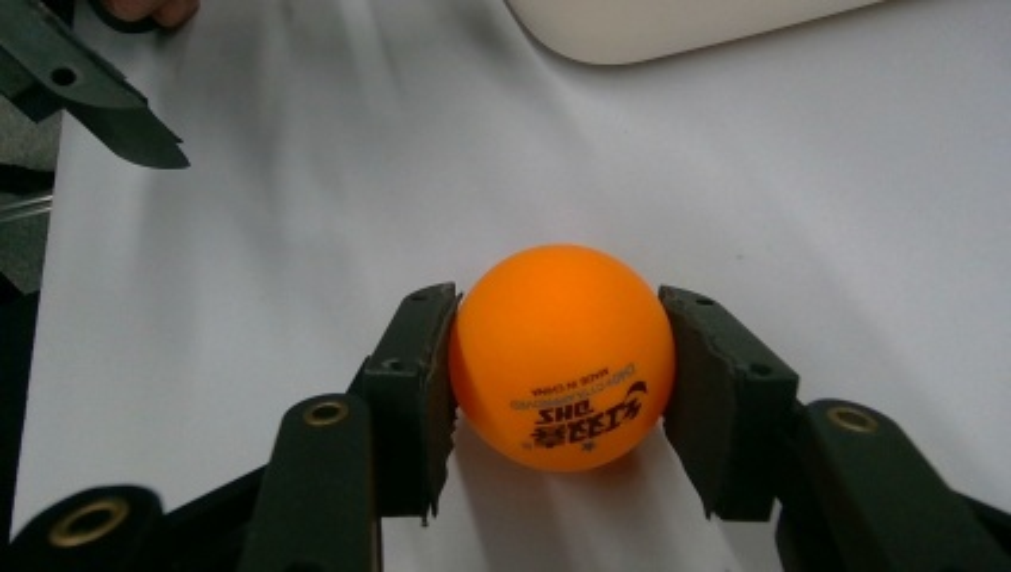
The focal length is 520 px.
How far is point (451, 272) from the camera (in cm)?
13.5
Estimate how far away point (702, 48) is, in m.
0.176
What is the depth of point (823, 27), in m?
0.179
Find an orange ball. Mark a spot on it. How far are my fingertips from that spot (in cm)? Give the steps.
Where the fingertips would meet: pixel (545, 316), depth ≈ 11.2 cm
Orange ball: pixel (561, 358), depth ≈ 6.5 cm
Ahead = object depth - fingertip depth = 6.5 - 11.2 = -4.7 cm
Right of the fingertips ≈ -0.2 cm
Down from the fingertips ≈ 0.3 cm
Distance = √(ahead² + right² + down²) = √((-4.7)² + (-0.2)² + 0.3²) = 4.7 cm
